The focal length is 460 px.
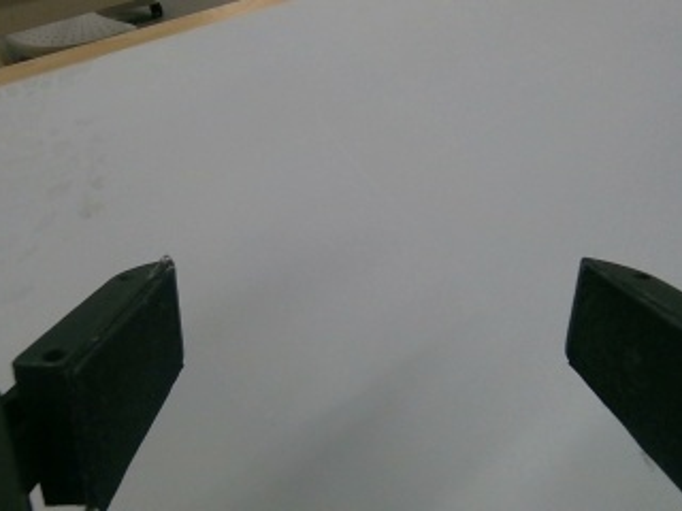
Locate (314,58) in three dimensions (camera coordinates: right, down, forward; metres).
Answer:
(-0.020, -0.146, 0.341)

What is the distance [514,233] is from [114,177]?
213mm

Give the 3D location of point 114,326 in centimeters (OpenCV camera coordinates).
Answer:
(-3.6, 1.1, 7.1)

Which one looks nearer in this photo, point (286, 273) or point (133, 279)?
point (133, 279)

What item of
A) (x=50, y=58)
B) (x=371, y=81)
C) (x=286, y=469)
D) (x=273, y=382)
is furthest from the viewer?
(x=50, y=58)

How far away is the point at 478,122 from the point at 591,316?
0.687 feet

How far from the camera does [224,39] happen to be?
0.368 m

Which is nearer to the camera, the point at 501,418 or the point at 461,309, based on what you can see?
the point at 501,418

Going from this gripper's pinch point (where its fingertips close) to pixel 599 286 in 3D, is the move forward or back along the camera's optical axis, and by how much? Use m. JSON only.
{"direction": "back", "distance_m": 0.024}

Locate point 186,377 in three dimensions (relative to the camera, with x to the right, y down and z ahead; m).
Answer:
(-0.058, 0.046, 0.172)

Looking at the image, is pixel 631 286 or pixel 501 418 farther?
pixel 501 418

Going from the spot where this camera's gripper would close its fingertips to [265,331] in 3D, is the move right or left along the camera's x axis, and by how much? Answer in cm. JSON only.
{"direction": "left", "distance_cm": 3.6}

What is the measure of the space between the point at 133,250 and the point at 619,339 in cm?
20.0

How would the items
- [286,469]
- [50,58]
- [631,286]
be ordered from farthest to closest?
[50,58] → [286,469] → [631,286]

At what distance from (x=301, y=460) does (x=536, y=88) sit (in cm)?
26.9

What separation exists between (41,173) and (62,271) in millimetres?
86

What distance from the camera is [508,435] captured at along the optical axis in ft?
0.509

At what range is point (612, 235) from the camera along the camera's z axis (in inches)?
8.41

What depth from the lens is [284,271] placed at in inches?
8.09

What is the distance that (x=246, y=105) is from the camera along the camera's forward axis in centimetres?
29.9

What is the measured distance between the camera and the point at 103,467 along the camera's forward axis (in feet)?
0.223

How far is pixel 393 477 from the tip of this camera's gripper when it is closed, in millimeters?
73

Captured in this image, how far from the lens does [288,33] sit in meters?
0.372

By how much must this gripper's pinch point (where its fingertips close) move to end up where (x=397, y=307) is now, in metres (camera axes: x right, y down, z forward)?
(0.017, 0.014, 0.077)

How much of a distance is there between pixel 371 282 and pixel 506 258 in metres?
0.061

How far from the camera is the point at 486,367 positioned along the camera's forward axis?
6.76 inches

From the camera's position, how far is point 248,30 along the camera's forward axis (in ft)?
1.237
